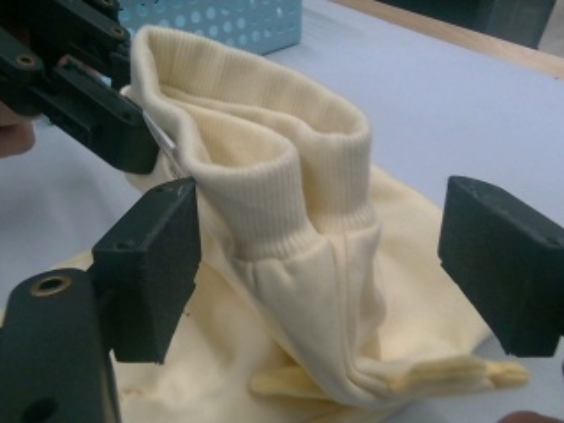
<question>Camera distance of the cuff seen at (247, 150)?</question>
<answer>104 millimetres.</answer>
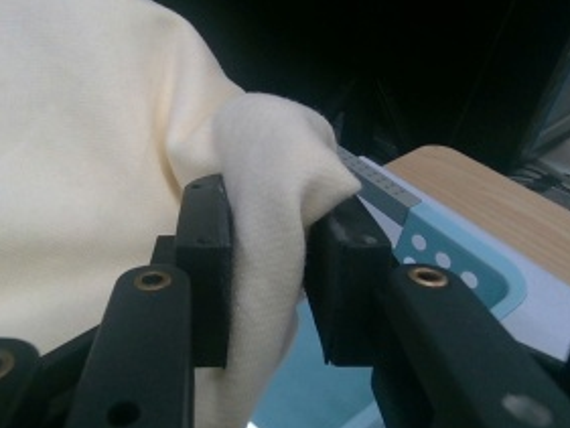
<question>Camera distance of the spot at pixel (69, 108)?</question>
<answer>146 millimetres.</answer>
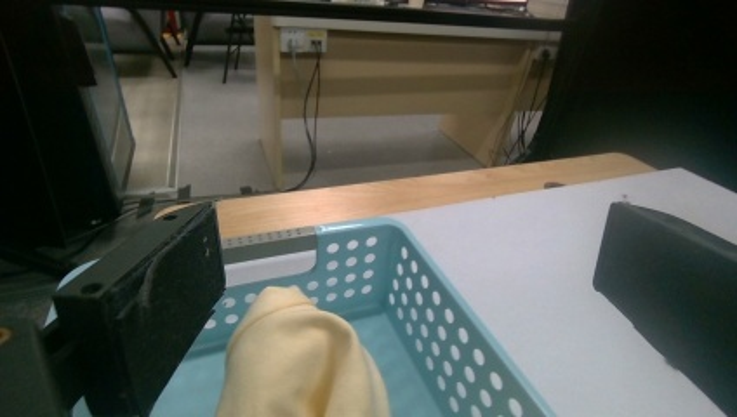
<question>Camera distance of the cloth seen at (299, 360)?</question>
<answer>161 millimetres.</answer>
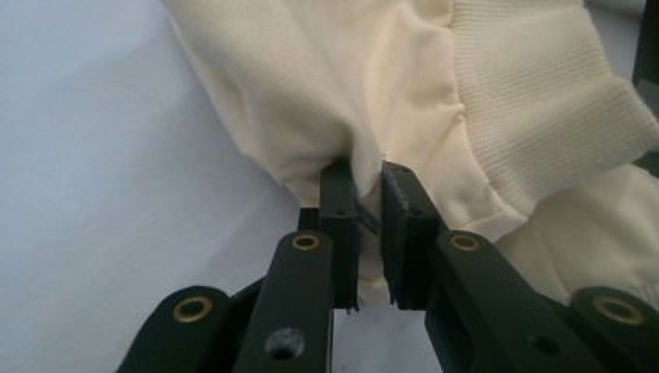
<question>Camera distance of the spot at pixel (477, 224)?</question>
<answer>130 millimetres.</answer>
